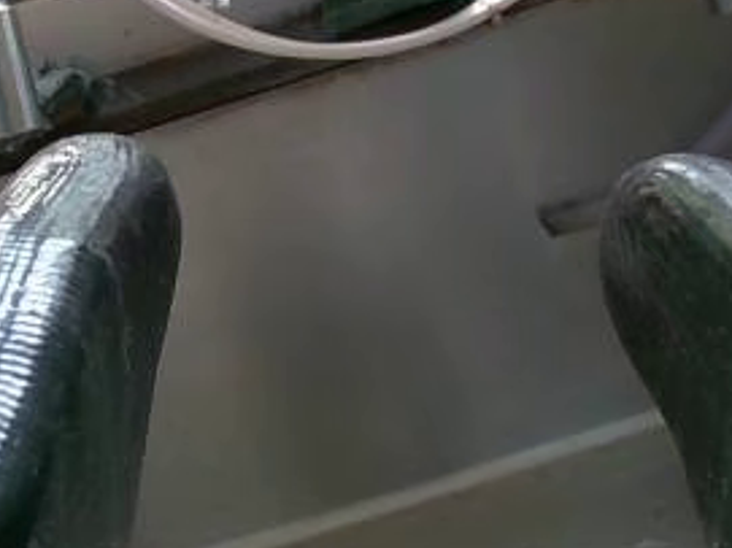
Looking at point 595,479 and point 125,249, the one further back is point 595,479.
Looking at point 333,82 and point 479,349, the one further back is point 479,349.
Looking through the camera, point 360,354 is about 50.9 centimetres away.
